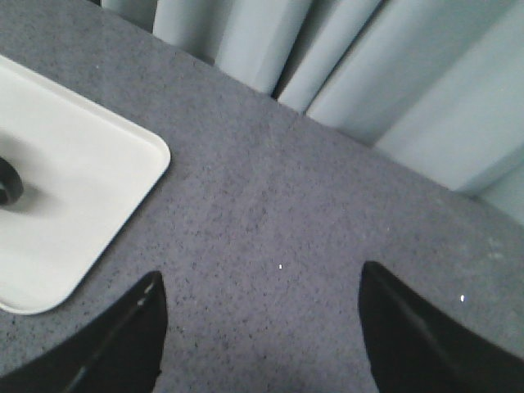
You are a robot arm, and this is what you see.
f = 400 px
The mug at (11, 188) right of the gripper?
No

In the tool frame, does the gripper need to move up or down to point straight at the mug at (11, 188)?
Down

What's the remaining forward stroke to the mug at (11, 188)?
20.9 cm

